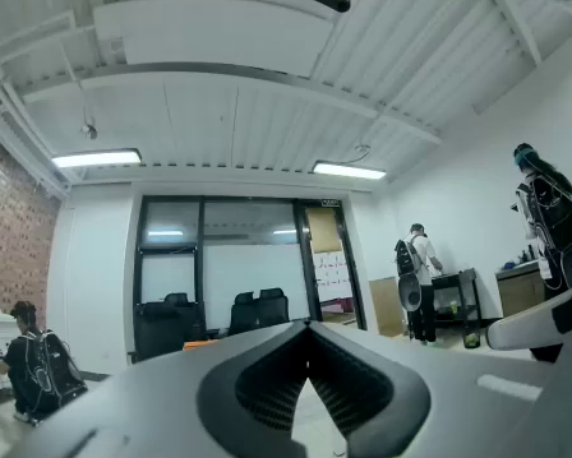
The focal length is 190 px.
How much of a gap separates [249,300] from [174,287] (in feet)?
3.526

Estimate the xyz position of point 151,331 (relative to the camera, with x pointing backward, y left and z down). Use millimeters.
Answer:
(-1699, 1433, 1064)

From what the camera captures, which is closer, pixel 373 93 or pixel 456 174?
pixel 373 93

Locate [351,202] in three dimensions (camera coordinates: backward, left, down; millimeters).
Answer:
(-3170, -1129, -466)

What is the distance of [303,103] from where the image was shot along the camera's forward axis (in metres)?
1.779

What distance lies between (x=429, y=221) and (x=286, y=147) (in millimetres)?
2326

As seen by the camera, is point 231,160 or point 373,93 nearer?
point 373,93

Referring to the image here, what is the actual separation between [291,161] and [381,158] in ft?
4.507

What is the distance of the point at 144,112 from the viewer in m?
1.634

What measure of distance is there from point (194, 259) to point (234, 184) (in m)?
1.237

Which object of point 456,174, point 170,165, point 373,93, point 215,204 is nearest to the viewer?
point 373,93

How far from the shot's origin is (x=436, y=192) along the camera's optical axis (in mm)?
2262

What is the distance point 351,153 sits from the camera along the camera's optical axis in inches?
100.90

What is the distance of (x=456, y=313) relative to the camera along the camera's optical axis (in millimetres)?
1616

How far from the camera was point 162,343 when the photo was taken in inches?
67.34

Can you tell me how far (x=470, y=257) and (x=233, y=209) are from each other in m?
3.475

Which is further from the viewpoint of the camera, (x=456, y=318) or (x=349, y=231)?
(x=349, y=231)

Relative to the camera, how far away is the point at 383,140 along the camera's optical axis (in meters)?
2.254

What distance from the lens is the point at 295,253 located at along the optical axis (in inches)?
122.75

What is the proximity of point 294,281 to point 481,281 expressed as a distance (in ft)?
8.552

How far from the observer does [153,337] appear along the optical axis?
168.7 cm

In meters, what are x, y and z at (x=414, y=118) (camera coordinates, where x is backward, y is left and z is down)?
(-1.859, -1.546, -1.379)

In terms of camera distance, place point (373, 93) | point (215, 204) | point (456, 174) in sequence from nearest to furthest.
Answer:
1. point (373, 93)
2. point (456, 174)
3. point (215, 204)
